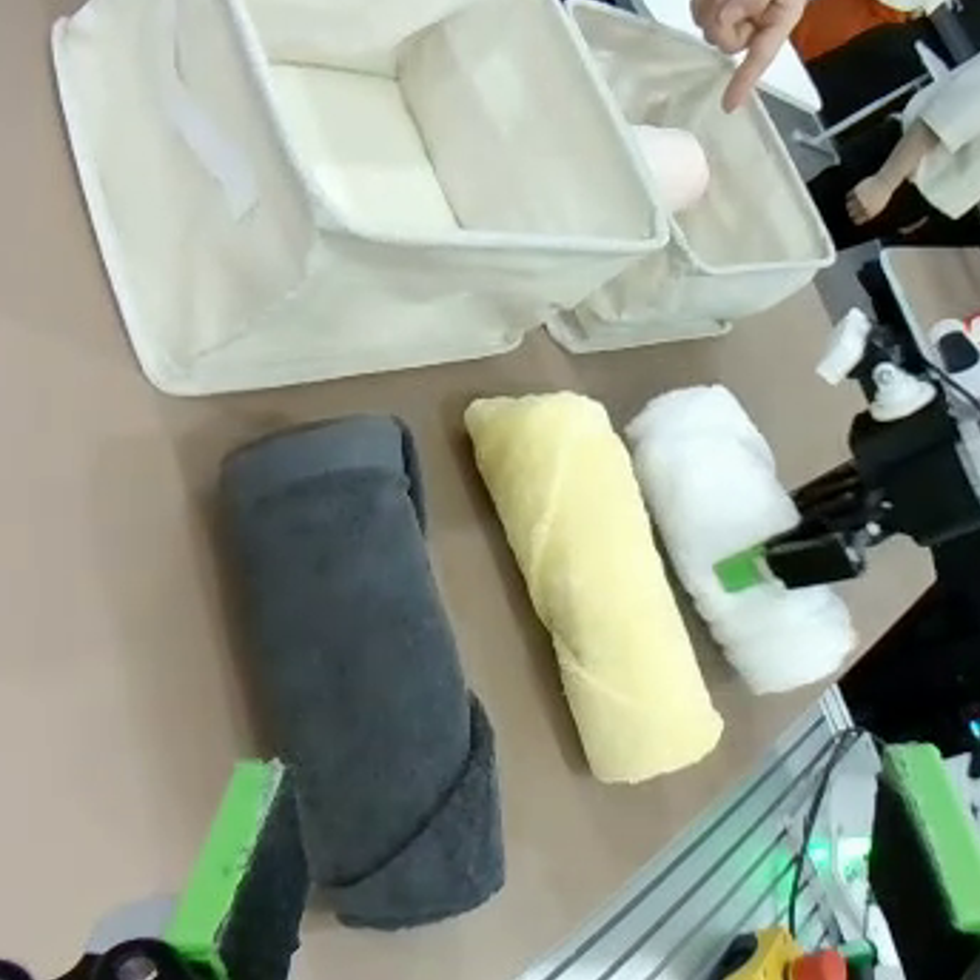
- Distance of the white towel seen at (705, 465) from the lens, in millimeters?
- I'd estimate 666 millimeters.
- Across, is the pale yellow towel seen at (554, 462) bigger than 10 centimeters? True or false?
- false
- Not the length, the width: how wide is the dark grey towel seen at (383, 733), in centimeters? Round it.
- Close to 8 centimeters.
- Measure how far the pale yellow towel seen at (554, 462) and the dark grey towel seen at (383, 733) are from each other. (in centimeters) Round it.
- Estimated: 21 centimeters.
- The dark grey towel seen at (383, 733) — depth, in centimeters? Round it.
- About 38 centimeters.
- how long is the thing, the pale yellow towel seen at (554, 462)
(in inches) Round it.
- 8 inches end to end.
